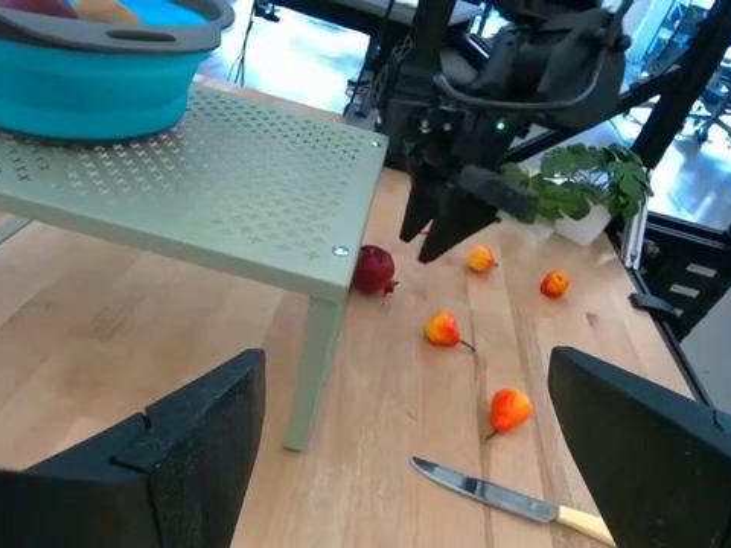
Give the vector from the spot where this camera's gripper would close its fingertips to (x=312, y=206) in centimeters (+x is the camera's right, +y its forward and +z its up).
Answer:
(-4.1, 19.5, 6.2)

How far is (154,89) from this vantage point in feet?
0.91

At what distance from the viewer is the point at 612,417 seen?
0.08 metres

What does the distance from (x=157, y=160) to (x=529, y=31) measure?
0.944ft

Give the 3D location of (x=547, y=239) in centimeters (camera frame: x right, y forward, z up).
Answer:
(25.2, 68.6, 4.7)

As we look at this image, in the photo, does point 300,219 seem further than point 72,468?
Yes

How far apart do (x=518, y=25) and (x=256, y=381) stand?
0.39 metres

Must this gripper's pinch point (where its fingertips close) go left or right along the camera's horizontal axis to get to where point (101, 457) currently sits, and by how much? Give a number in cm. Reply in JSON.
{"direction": "left", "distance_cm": 4.2}

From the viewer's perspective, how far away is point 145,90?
274mm

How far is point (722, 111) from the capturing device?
168.64 inches

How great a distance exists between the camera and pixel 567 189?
0.66m

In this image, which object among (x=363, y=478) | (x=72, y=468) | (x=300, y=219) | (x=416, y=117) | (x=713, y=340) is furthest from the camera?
(x=713, y=340)

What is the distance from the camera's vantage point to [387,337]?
1.488ft

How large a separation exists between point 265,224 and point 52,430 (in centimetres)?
19.5

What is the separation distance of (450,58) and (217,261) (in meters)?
1.01

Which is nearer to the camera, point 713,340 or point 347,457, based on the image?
point 347,457

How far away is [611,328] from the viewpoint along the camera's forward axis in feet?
1.81

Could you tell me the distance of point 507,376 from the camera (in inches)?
17.61

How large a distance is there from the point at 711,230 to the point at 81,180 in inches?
35.45

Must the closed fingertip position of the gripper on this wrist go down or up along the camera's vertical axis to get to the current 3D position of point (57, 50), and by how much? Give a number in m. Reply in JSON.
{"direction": "up", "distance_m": 0.126}

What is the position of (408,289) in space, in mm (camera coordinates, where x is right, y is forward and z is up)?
(45, 518, -17)

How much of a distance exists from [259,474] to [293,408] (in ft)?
0.17

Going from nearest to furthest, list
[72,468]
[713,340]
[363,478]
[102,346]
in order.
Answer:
1. [72,468]
2. [363,478]
3. [102,346]
4. [713,340]

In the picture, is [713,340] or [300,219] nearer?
[300,219]

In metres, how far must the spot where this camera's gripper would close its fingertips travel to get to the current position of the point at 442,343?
0.36

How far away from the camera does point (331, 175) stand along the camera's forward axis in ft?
1.13

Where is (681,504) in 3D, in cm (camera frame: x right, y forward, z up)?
(4.4, 6.8, -3.2)
